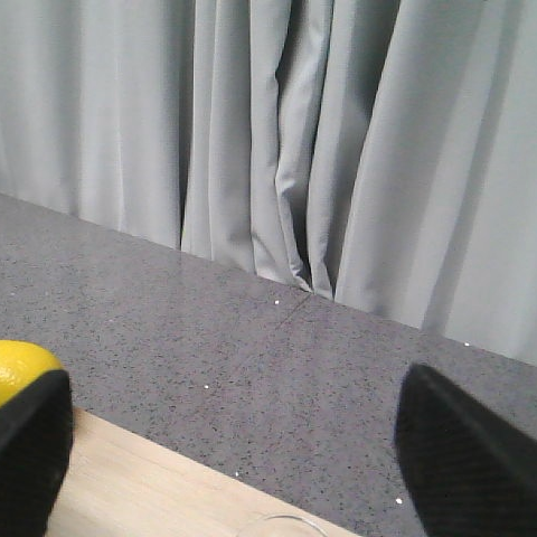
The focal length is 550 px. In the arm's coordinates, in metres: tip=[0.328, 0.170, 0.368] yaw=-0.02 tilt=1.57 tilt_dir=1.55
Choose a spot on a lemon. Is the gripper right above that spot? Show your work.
Lemon: pixel (5, 364)
Where the gripper would land: below the image
Offset right in the image ≈ -0.157 m
Offset up in the image ≈ 0.234 m
Image right, in the arm's axes = (cos(yaw), sin(yaw)) = (cos(-0.02), sin(-0.02)) = (1.000, -0.020)
Image up, in the arm's axes = (-sin(yaw), cos(yaw)) = (0.020, 1.000)
Move = offset right * image right + offset up * image up = -0.157 * (1.000, -0.020) + 0.234 * (0.020, 1.000) = (-0.152, 0.237) m
Target = tip + move = (0.328, 0.170) + (-0.152, 0.237) = (0.176, 0.407) m
Length of the move = sqrt((-0.152)^2 + 0.237^2) = 0.282 m
Lined up (within 0.02 m)? 0.282 >= 0.02, so no
